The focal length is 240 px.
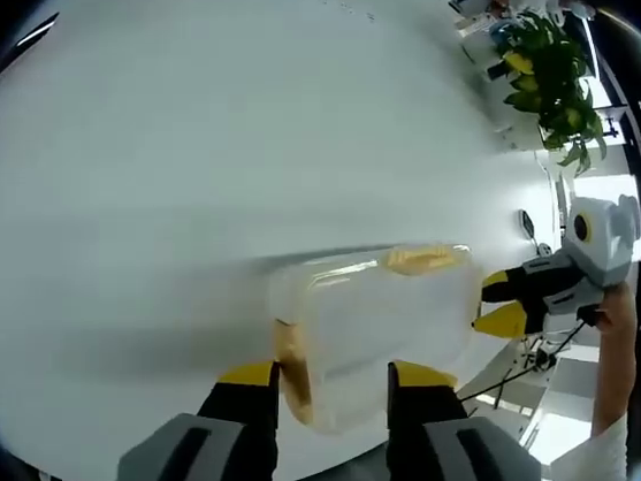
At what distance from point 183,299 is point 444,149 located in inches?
13.27

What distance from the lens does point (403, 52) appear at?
0.869ft

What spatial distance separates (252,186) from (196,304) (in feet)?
0.304

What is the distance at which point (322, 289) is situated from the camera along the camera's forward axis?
0.189 m

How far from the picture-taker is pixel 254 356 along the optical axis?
16.5 centimetres

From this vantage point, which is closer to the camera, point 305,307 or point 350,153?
point 305,307

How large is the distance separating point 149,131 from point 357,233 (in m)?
0.192

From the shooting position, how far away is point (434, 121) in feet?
0.909

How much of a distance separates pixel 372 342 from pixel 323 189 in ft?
0.475

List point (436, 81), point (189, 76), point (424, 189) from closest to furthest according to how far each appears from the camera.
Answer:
1. point (189, 76)
2. point (424, 189)
3. point (436, 81)

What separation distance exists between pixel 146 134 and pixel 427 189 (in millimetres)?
281

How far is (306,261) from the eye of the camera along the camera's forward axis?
0.616 ft

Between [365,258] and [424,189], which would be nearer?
[365,258]

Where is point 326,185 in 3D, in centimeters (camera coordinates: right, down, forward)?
(0.4, -4.5, 19.8)

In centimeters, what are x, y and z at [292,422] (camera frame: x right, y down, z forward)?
(-2.8, 16.2, 17.2)

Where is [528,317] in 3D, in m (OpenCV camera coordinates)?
(0.169, 0.061, 0.137)

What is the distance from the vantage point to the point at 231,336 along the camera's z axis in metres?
0.158

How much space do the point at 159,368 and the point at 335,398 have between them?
15.5cm

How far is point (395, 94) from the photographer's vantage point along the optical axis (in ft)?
0.805

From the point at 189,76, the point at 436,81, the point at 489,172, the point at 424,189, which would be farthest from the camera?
the point at 489,172

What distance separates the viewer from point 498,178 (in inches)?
14.55

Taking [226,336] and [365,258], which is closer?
[226,336]

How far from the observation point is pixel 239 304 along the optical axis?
6.43 inches
